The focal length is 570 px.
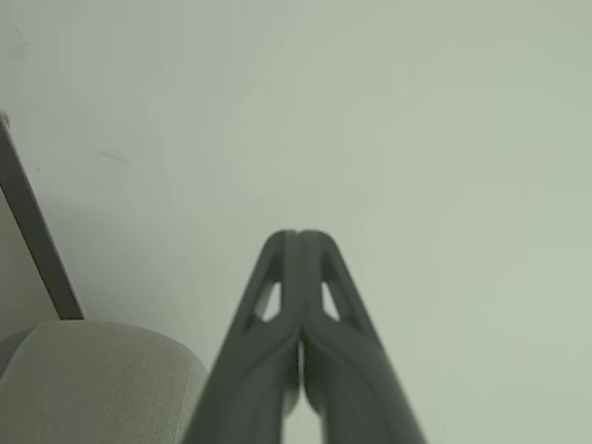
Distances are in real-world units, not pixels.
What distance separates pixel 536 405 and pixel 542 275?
1.115ft

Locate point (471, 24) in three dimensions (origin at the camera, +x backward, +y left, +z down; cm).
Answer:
(-69.3, -22.3, -25.0)

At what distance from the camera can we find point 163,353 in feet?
2.555

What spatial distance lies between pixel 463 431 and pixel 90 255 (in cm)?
81.3

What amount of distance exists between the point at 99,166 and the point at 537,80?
0.635 m

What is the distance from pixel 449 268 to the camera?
3.061 ft

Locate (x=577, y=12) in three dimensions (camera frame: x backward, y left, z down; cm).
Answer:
(-67.3, -35.2, -26.1)

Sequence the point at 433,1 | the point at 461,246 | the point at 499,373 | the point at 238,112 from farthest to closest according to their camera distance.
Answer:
the point at 499,373
the point at 461,246
the point at 238,112
the point at 433,1

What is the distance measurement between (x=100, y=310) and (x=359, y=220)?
1.627 feet

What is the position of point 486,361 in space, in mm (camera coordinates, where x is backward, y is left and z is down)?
(-1061, -352, 257)

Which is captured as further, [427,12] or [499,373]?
[499,373]

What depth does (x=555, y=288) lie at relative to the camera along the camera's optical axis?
94.5 cm

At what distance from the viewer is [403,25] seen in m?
0.700

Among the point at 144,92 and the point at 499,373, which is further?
the point at 499,373

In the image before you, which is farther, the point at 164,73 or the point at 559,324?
the point at 559,324

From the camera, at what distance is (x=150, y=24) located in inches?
28.12

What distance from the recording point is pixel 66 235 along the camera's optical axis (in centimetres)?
93.3

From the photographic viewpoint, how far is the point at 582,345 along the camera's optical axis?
3.352 feet

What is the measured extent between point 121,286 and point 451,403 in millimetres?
667

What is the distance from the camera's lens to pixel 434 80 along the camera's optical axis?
2.426ft

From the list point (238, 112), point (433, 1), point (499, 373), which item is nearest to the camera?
point (433, 1)

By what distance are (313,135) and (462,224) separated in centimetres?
27.6

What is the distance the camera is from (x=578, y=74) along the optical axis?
722mm
